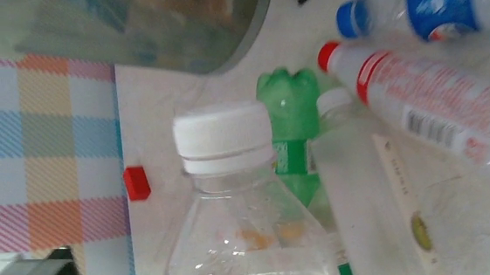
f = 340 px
**Question:** Were the green bottle near x=288, y=95 and the small red block near x=134, y=178 swapped, would the camera then see the small red block near x=134, y=178 to the right or left of the green bottle near x=288, y=95?
a) left
b) right
**Answer:** b

**Question:** Moving leftward in the image from the small red block near x=134, y=178, is the gripper heading toward or away from the green bottle near x=288, y=95?
a) away from
b) toward
**Answer:** a

**Question:** If this scene were split into depth-ordered layers for compositing, would the layer for the small red block near x=134, y=178 sit below the layer for the green bottle near x=288, y=95?
a) no
b) yes
**Answer:** b

**Question:** Dragging both straight at the camera, does the small red block near x=134, y=178 reach it before the green bottle near x=288, y=95?
a) no
b) yes
**Answer:** a

